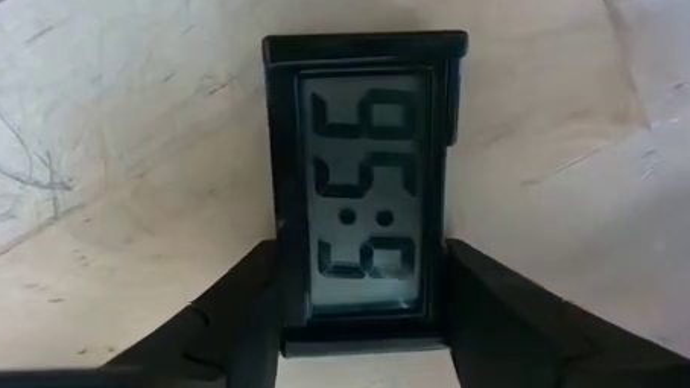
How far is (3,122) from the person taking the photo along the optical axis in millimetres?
98

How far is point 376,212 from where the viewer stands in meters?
0.097

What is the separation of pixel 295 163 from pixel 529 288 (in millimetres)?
46

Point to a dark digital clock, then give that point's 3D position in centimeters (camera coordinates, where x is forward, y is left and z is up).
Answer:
[362, 194], at (9.5, -0.3, 0.0)

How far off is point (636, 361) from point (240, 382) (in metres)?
0.050

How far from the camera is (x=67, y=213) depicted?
10.5cm

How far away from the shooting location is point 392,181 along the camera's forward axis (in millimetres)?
95

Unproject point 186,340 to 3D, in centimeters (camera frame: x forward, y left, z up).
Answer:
(6.4, 2.1, -1.9)

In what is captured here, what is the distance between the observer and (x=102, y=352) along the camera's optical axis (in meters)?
0.117

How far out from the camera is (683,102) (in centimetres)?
10.3

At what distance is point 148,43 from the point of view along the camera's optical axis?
9.5cm

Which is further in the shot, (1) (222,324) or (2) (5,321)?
(2) (5,321)

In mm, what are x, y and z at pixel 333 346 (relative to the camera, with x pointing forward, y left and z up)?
(104, 3, -31)

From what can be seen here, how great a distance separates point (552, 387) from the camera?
6.4cm

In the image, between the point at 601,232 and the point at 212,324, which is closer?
the point at 212,324

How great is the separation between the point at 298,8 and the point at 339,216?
4.1 centimetres

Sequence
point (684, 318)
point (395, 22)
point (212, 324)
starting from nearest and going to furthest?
point (212, 324)
point (395, 22)
point (684, 318)

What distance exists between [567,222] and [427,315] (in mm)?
38
